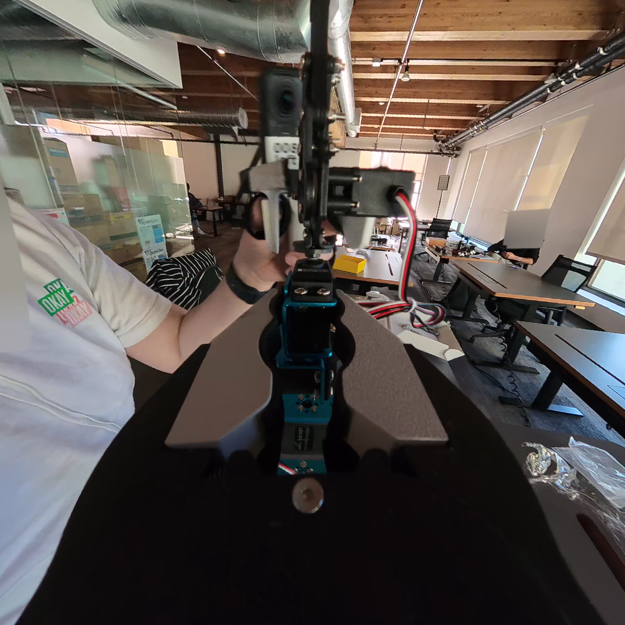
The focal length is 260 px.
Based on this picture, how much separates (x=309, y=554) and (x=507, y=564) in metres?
0.032

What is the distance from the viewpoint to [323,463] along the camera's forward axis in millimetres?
132

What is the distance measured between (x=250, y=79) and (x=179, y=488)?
20.853 ft

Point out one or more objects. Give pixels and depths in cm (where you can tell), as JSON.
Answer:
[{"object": "seated person", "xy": [517, 253]}, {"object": "yellow box", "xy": [350, 263], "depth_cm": 236.5}]

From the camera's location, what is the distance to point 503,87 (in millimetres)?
4629

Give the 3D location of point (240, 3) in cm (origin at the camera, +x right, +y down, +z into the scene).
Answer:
(-53.8, -230.4, 195.7)

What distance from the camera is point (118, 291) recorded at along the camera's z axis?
355 millimetres

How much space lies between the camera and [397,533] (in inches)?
1.78

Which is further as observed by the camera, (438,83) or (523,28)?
(438,83)

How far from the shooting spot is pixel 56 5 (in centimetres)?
185.3

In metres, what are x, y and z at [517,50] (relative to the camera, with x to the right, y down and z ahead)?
(2.683, -3.423, 3.428)

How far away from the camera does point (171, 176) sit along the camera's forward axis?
10.561 feet

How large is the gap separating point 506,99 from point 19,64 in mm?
7045

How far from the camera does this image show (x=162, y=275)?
1.533m

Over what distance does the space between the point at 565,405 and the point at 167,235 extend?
439.9 centimetres

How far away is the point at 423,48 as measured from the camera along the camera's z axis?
357.2 centimetres

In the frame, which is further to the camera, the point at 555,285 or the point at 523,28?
the point at 523,28

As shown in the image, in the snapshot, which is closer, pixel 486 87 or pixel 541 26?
pixel 541 26
